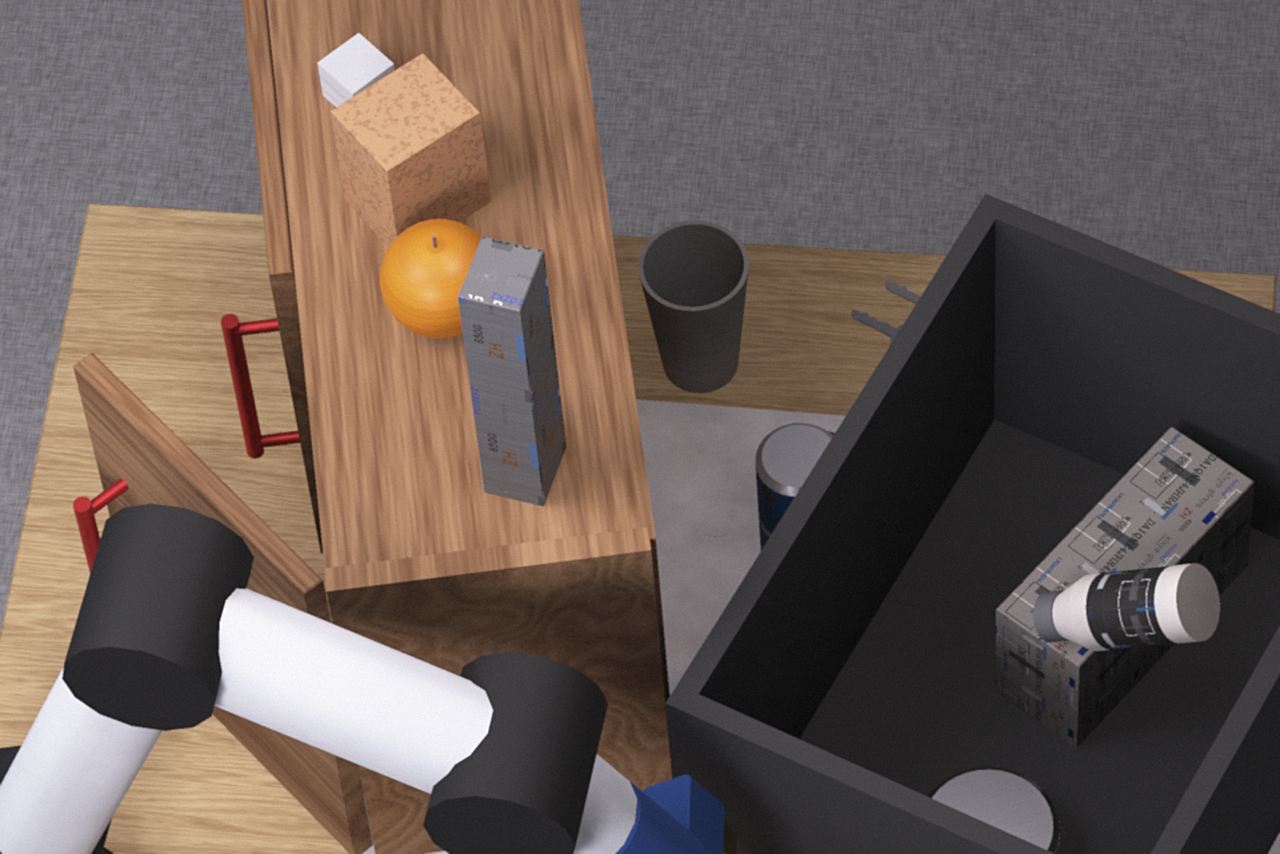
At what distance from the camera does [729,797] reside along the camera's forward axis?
314.1cm

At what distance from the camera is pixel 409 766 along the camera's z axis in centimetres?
293.3

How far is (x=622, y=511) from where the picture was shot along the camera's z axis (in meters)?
3.059

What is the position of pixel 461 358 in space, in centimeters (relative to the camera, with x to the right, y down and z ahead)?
(-10.2, -3.9, 312.2)

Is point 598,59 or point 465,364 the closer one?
point 465,364

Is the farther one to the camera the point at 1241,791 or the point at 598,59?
the point at 598,59

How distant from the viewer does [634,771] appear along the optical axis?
324.3cm

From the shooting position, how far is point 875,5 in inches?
175.86

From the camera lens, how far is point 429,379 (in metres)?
3.115

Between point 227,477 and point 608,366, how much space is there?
0.424 m

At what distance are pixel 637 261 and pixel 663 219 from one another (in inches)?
32.61

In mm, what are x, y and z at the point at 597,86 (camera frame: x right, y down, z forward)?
(-35, -277, 4435)

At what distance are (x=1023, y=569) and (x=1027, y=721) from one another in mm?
109

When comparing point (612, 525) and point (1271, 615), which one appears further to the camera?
point (1271, 615)

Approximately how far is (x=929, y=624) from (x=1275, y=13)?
1.220 meters

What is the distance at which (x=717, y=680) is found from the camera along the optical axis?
10.219 ft

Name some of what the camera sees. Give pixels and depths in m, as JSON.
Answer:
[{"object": "bottle", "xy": [1131, 608], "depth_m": 3.168}, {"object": "cup", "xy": [696, 301], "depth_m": 3.471}]

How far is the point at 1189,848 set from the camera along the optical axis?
3040mm
